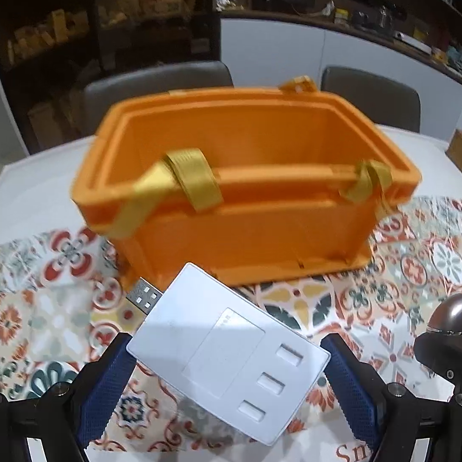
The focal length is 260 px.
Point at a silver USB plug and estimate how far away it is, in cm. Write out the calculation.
Location: (145, 294)
Edges: (135, 306), (151, 285)
Span in the image = sqrt((151 - 135)**2 + (306 - 285)**2) = 26 px
True span ~ 1.2 cm
Distance from the camera = focal length * true span / span in the image = 260 * 1.2 / 26 = 12.0 cm
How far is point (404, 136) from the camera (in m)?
0.540
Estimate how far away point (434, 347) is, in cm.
11.1
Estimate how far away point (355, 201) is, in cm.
18.1
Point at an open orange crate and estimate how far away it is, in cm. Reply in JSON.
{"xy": [244, 216], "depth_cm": 19.3}
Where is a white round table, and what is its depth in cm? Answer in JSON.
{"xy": [32, 178], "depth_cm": 41.6}
